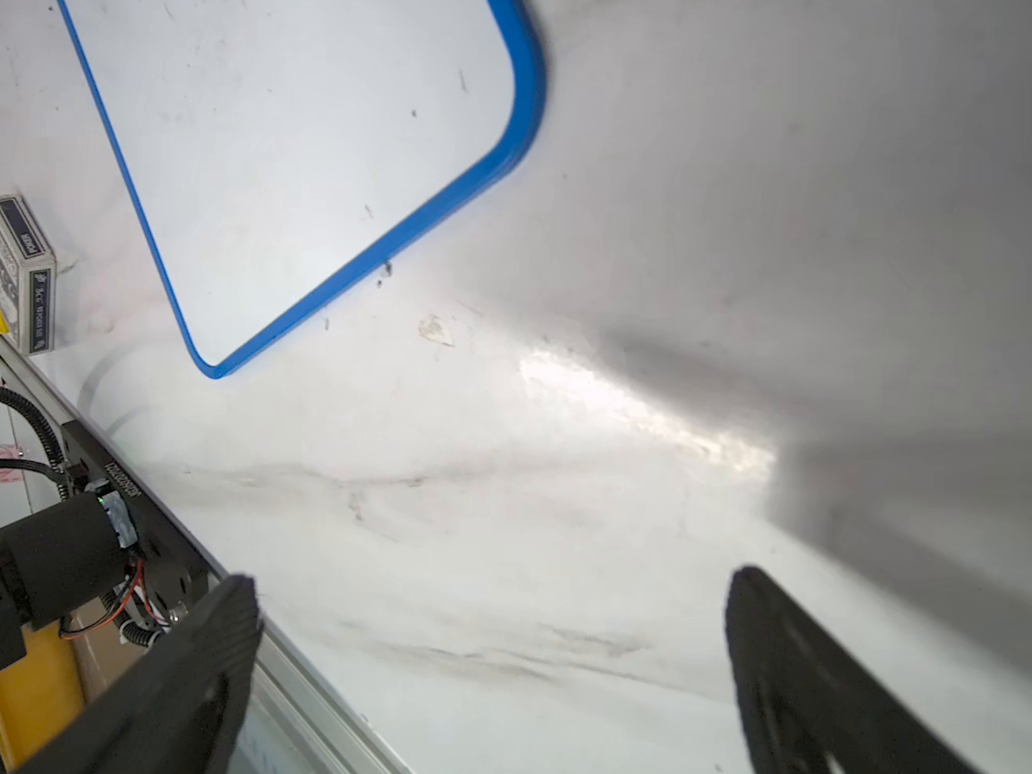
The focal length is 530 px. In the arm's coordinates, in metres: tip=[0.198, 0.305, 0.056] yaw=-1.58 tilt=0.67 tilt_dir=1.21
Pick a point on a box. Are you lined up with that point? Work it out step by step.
Box: pixel (21, 248)
Going straight down, the gripper lands at: (604, 496)
Gap right in the picture ≈ -0.408 m
Gap up in the picture ≈ 0.024 m
Picture right, in the arm's axes = (cos(yaw), sin(yaw)) = (cos(-1.58), sin(-1.58)) = (-0.009, -1.000)
Picture up, in the arm's axes = (-sin(yaw), cos(yaw)) = (1.000, -0.009)
Move = gap right * picture right + gap up * picture up = -0.408 * (-0.009, -1.000) + 0.024 * (1.000, -0.009) = (0.028, 0.408) m
New position = tip + move = (0.198, 0.305) + (0.028, 0.408) = (0.226, 0.713) m
Length of the move = sqrt(0.028^2 + 0.408^2) = 0.409 m
Lined up (within 0.02 m)? 0.409 >= 0.02, so no
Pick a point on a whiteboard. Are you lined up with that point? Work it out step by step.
Whiteboard: pixel (290, 8)
Going straight down, the gripper lands at: (604, 496)
Gap right in the picture ≈ -0.107 m
Gap up in the picture ≈ 0.117 m
Picture right, in the arm's axes = (cos(yaw), sin(yaw)) = (cos(-1.58), sin(-1.58)) = (-0.009, -1.000)
Picture up, in the arm's axes = (-sin(yaw), cos(yaw)) = (1.000, -0.009)
Move = gap right * picture right + gap up * picture up = -0.107 * (-0.009, -1.000) + 0.117 * (1.000, -0.009) = (0.118, 0.106) m
New position = tip + move = (0.198, 0.305) + (0.118, 0.106) = (0.316, 0.411) m
Length of the move = sqrt(0.118^2 + 0.106^2) = 0.159 m
Lined up (within 0.02 m)? 0.159 >= 0.02, so no
